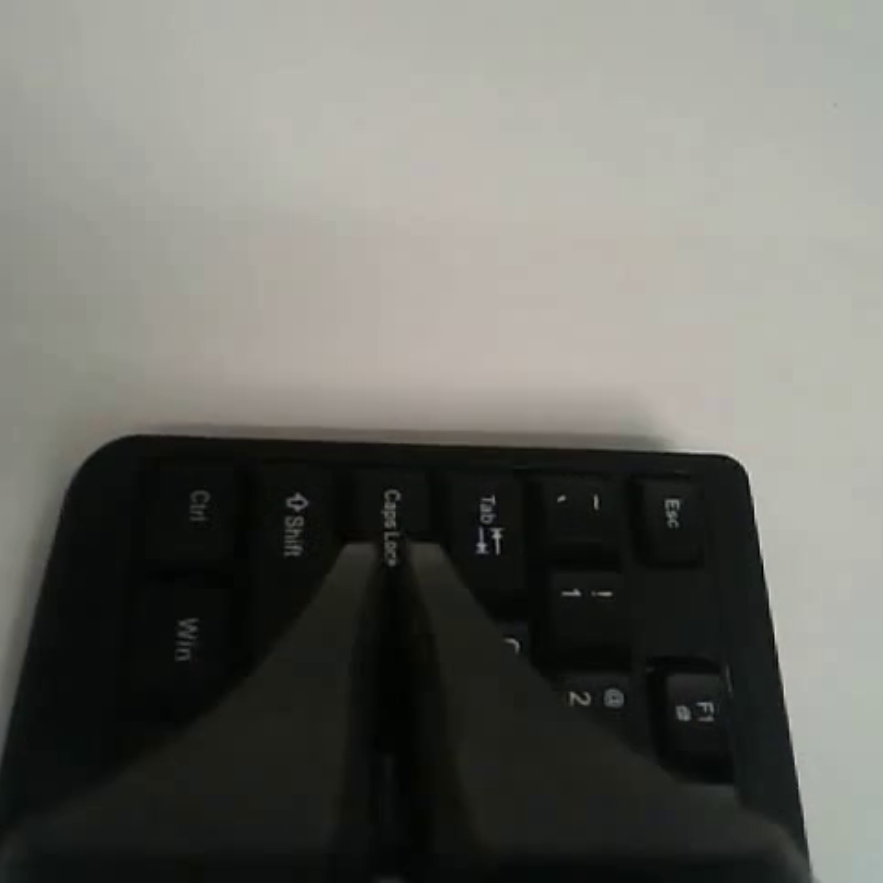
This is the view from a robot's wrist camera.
sideways offset the keyboard at (694, 554) vs gripper Right 6 centimeters.
How far forward must the end effector still travel before its fingertips come level with the keyboard at (694, 554)? 6 centimeters.
